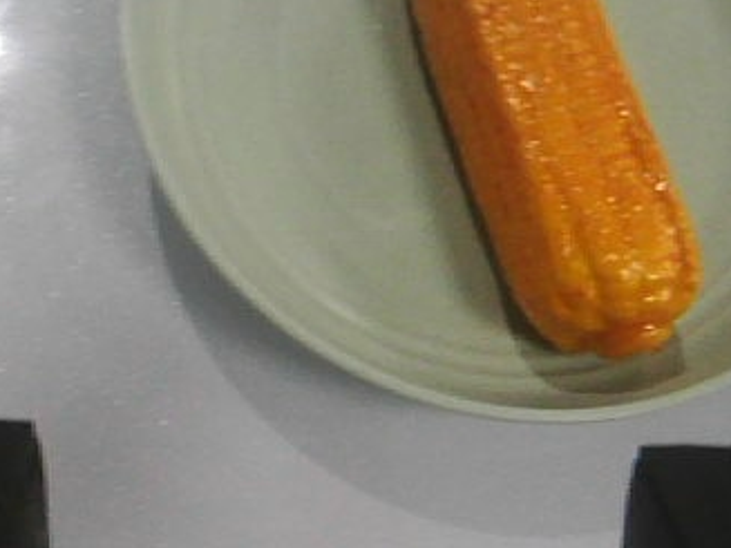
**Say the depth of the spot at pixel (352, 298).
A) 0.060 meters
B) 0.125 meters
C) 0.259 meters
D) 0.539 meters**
C) 0.259 meters

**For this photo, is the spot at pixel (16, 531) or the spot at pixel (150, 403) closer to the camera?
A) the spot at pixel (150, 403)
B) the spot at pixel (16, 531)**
B) the spot at pixel (16, 531)

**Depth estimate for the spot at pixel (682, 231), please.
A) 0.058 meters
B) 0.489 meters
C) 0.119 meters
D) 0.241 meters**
D) 0.241 meters

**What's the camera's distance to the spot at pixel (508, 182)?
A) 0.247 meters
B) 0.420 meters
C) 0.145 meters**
A) 0.247 meters

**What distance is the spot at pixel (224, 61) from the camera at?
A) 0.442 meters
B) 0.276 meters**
B) 0.276 meters

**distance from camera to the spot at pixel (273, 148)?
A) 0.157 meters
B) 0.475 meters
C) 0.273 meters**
C) 0.273 meters

